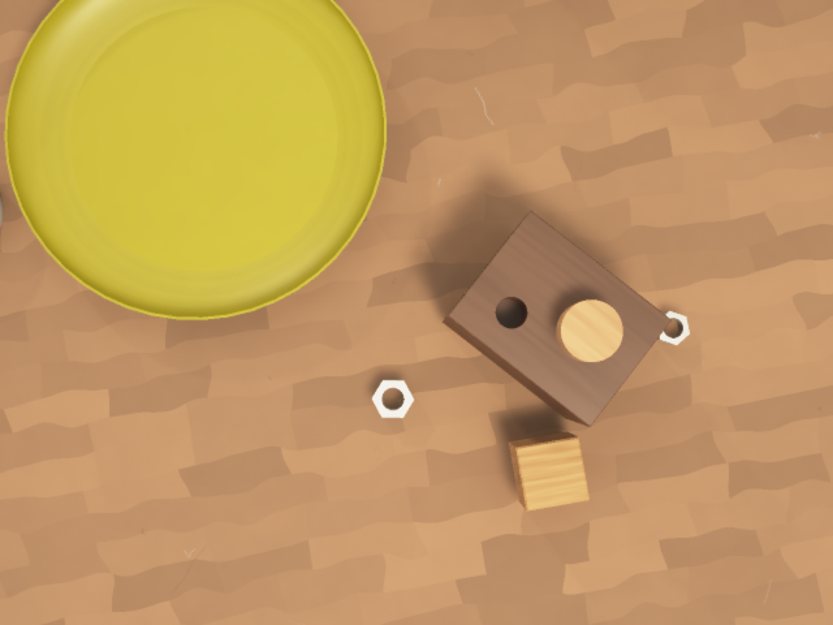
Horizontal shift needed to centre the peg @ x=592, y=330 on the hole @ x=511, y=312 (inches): 1.4
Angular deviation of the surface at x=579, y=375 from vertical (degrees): 90
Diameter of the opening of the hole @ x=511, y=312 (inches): 0.6
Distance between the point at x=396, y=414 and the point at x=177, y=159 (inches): 7.1
